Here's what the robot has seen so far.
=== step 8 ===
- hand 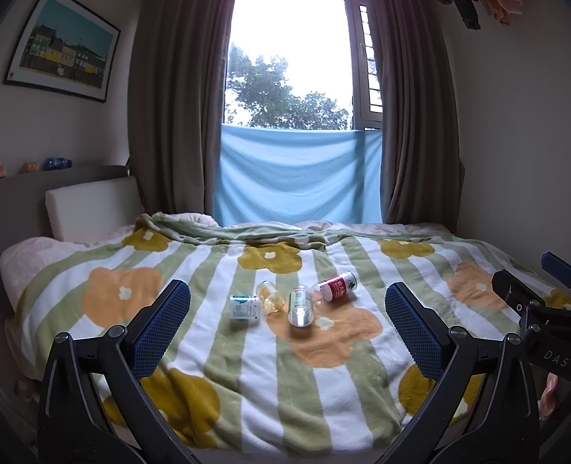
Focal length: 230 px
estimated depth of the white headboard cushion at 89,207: 0.76 meters
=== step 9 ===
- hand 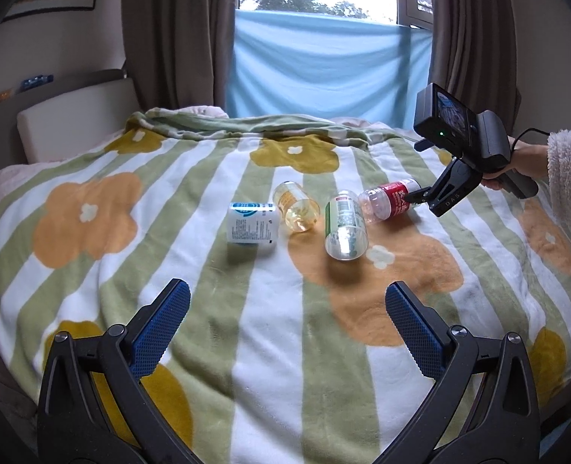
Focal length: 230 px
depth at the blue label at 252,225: 0.33 meters
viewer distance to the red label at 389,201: 0.37 meters
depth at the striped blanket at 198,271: 0.31 meters
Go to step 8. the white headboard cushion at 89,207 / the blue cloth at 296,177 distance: 1.18 meters
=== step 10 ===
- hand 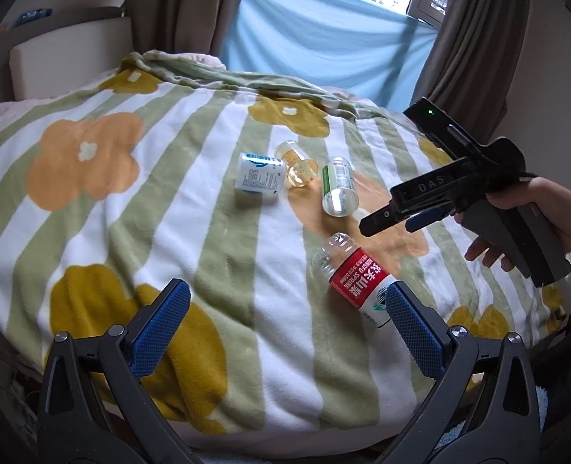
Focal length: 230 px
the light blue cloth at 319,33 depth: 0.83 meters
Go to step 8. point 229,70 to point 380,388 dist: 1.69 meters
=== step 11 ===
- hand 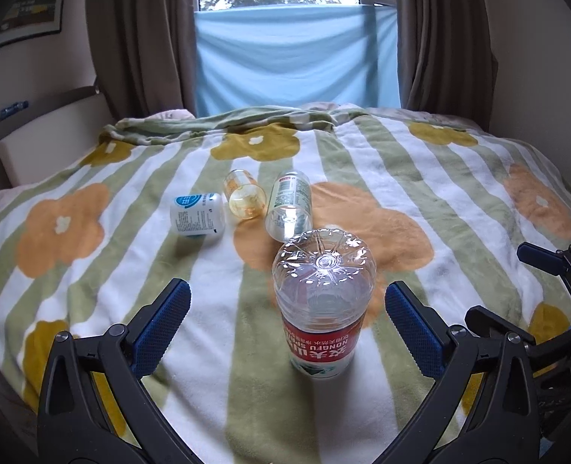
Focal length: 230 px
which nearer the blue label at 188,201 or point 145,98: The blue label at 188,201
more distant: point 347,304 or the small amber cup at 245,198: The small amber cup at 245,198
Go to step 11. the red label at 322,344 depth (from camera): 0.13 meters
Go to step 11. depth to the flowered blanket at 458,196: 0.36 meters
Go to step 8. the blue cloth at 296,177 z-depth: 1.41 meters
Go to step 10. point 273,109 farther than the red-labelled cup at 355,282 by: 0.35 meters
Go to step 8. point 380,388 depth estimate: 0.33 meters
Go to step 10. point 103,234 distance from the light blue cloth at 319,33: 1.22 meters
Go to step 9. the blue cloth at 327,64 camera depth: 0.92 meters
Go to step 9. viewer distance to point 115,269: 0.28 meters
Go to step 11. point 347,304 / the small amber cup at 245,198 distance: 0.27 meters
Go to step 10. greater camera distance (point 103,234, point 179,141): Point 179,141
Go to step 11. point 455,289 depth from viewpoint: 0.21 meters
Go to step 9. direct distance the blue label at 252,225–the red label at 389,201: 0.23 meters
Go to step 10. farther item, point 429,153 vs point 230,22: Point 230,22
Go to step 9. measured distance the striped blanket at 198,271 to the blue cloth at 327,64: 1.12 meters
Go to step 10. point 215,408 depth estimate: 0.16 meters
